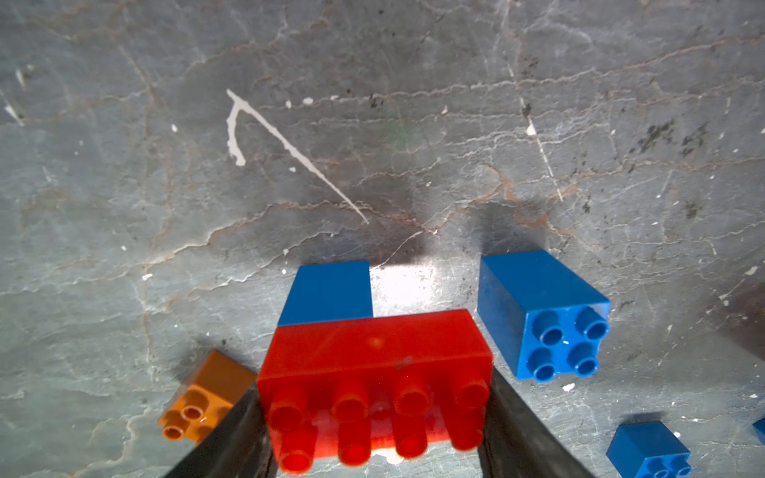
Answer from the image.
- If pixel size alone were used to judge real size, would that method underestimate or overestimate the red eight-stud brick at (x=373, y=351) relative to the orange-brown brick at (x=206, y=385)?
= overestimate
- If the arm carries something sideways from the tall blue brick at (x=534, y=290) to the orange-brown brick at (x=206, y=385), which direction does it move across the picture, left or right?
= left
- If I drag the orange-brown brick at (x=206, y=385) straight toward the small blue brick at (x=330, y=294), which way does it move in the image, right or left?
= right
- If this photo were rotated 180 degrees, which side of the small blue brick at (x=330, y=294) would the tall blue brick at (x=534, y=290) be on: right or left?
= left
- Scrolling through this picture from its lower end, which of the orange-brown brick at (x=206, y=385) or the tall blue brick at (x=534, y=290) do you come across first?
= the orange-brown brick
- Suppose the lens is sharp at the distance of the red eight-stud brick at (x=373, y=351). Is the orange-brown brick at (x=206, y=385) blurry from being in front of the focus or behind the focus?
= behind the focus
